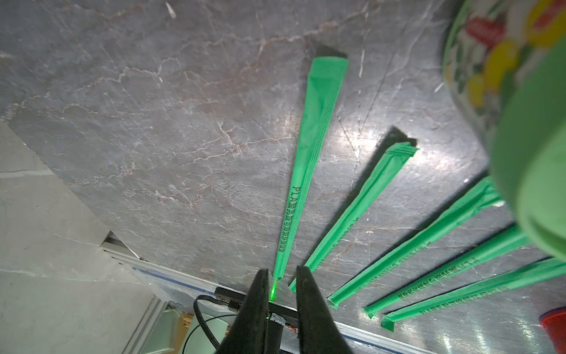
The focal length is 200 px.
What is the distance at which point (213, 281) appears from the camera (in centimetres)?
33.4

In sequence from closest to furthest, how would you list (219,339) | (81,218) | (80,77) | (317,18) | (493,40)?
(493,40), (317,18), (80,77), (81,218), (219,339)

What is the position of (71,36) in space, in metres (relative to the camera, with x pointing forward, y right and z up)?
(0.095, -0.101, 0.060)

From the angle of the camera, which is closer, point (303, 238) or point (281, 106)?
point (281, 106)

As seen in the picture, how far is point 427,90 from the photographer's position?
74 millimetres

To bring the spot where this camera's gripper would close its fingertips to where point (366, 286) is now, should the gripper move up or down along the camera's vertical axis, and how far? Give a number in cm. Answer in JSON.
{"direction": "down", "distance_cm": 6.3}

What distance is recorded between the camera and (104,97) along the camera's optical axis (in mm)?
116

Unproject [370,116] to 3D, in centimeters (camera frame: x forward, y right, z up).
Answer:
(8.6, 3.8, 2.2)

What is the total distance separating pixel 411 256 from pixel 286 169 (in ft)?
0.35

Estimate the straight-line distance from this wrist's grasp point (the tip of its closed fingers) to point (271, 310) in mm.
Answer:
291

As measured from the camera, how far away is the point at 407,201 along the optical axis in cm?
11.4

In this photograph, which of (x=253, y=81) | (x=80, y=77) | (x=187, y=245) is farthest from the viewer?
(x=187, y=245)

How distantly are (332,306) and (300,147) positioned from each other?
235 millimetres

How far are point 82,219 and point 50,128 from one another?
24.1 cm

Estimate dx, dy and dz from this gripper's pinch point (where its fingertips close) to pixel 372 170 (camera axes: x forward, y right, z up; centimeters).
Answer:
(1.0, 4.7, 5.0)

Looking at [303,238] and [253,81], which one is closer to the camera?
[253,81]

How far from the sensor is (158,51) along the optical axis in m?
0.09

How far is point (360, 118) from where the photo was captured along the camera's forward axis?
0.287 ft

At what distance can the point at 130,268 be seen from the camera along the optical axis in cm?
40.8

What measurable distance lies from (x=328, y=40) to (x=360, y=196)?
78mm

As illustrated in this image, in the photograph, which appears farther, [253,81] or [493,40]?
[253,81]

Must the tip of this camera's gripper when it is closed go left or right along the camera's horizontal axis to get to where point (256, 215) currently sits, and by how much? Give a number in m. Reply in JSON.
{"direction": "left", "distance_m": 0.022}

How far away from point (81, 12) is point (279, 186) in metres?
0.12

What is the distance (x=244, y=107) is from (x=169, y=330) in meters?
0.83

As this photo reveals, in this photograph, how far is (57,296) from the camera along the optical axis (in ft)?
1.00

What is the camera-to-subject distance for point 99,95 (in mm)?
116

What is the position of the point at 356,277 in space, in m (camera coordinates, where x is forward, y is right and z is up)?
(0.190, 0.072, -0.097)
